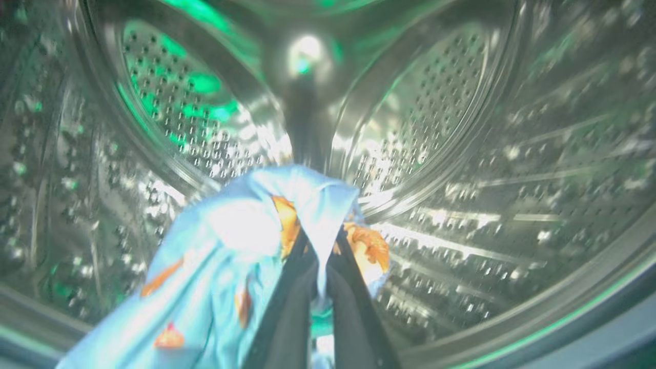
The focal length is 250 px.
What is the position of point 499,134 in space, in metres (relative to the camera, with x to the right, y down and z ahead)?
(0.206, -0.049, 0.298)

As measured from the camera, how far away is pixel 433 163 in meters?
0.355

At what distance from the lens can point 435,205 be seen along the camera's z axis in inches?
13.54

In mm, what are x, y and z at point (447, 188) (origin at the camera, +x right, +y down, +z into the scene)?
(163, 17, 341)

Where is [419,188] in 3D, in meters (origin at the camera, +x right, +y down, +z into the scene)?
(0.133, 0.018, 0.362)

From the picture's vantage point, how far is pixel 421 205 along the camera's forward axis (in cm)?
35.7

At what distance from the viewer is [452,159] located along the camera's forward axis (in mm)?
340

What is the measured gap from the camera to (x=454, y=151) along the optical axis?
0.339 meters

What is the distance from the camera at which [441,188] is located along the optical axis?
1.138 ft

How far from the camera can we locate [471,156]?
12.76 inches

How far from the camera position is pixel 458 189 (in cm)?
33.0

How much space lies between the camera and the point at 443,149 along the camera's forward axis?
345 millimetres
